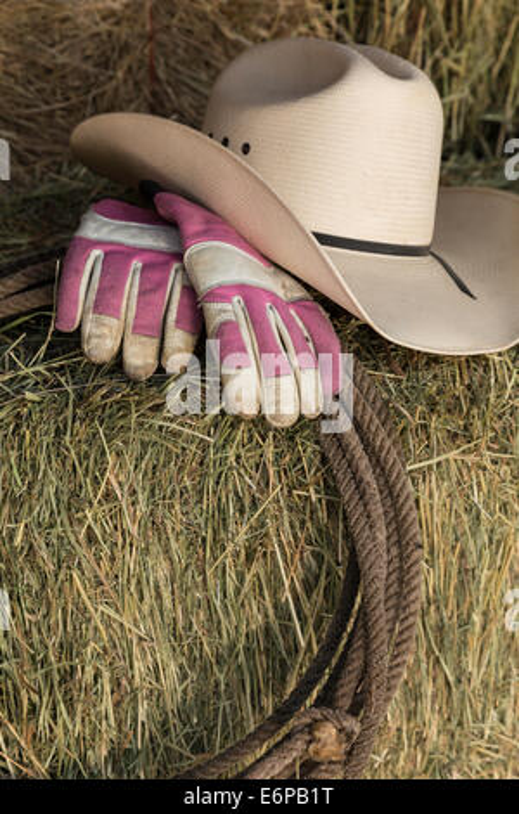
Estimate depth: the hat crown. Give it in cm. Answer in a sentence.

The hat crown appears at a camera distance of 115.2cm.

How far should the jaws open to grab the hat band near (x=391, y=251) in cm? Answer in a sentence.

To grasp the hat band near (x=391, y=251), the gripper must open about 1.0cm.

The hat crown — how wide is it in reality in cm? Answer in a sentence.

The true width of the hat crown is 14.9cm.

